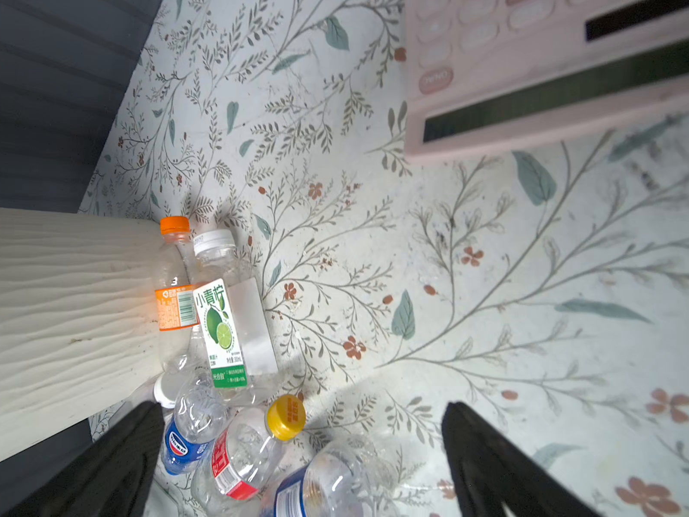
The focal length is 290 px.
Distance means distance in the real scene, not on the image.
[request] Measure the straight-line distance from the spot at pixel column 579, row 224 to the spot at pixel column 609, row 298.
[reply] About 37 millimeters.
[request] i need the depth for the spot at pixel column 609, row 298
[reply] About 167 millimeters.
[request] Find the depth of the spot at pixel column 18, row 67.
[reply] About 323 millimeters.
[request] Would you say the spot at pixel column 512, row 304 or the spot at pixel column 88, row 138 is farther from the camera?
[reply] The spot at pixel column 88, row 138.
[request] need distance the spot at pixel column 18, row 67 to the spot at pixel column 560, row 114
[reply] About 587 millimeters.
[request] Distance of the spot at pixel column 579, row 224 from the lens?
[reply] About 170 millimeters.
